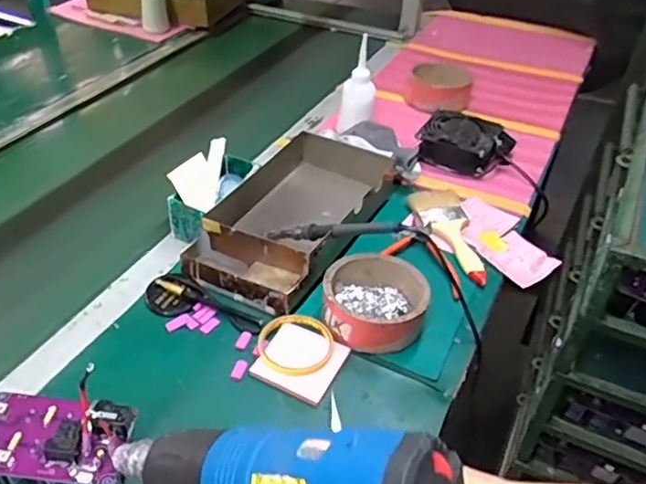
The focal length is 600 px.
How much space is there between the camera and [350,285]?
2.478ft

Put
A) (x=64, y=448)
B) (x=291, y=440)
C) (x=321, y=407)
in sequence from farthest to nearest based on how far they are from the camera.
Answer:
(x=321, y=407), (x=64, y=448), (x=291, y=440)

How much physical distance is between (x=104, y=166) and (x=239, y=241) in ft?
1.295

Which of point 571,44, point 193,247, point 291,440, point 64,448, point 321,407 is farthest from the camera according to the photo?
point 571,44

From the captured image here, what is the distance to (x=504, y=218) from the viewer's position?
2.923 ft

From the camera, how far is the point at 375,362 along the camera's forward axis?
2.234 feet

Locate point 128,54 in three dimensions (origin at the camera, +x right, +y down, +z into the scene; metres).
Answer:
(-0.496, -0.474, 1.502)

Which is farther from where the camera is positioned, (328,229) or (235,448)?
(328,229)

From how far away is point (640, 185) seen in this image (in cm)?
87.5

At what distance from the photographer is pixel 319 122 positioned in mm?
1119

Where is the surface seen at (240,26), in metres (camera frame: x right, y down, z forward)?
(-0.218, -0.560, 1.573)

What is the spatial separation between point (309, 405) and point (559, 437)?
573 mm

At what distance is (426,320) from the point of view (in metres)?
0.726

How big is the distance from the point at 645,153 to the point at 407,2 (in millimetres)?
699

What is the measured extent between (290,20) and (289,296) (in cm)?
103.8

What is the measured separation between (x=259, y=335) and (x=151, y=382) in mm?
133

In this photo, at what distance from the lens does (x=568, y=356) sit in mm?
887

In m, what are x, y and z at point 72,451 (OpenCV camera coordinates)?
(-0.217, 0.182, 0.492)

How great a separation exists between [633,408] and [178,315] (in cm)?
67.7

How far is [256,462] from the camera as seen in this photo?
35.6 cm

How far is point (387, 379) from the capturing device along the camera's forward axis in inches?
26.21

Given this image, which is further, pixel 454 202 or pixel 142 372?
pixel 454 202

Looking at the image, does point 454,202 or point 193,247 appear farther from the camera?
point 454,202
